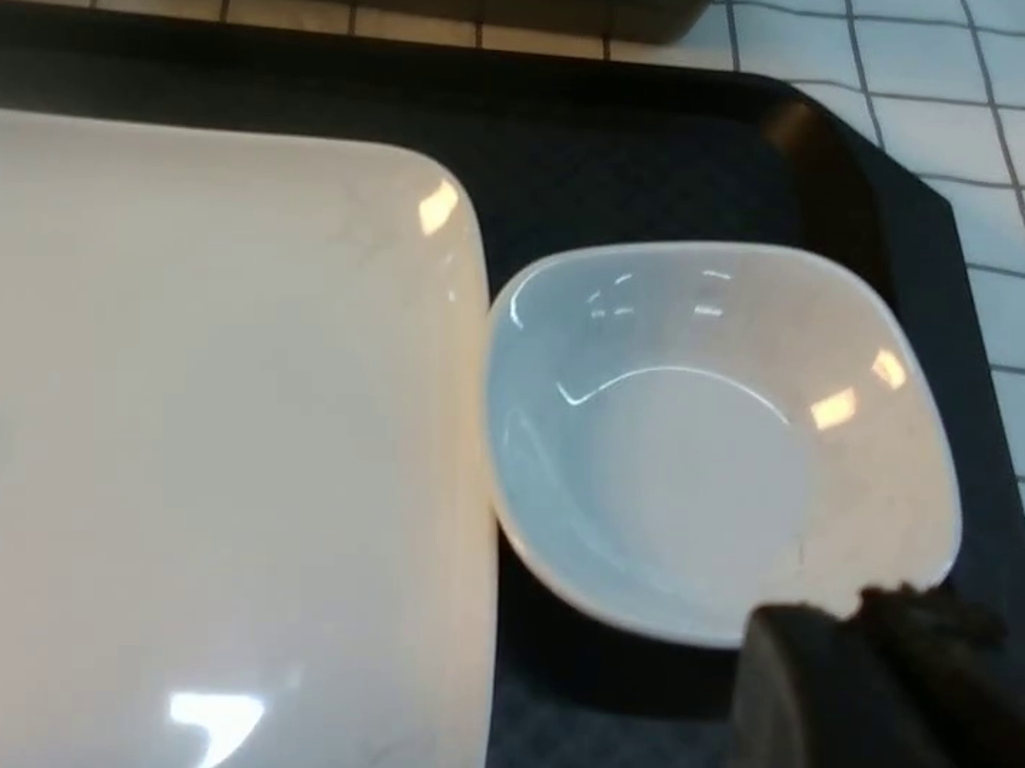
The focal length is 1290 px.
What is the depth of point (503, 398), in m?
0.363
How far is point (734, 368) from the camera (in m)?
0.392
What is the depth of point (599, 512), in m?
0.367
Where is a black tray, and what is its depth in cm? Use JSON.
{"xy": [605, 138], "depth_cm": 46.1}
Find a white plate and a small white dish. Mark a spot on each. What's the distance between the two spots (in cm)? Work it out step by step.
White plate: pixel (147, 424), depth ≈ 38.1 cm
Small white dish: pixel (691, 452), depth ≈ 38.0 cm
Offset in the image plane ≈ 16.0 cm
Depth offset = 38.1 - 38.0 = 0.1 cm
Straight-line distance = √(offset in the image plane² + depth offset²) = √(16.0² + 0.1²) = 16.0 cm
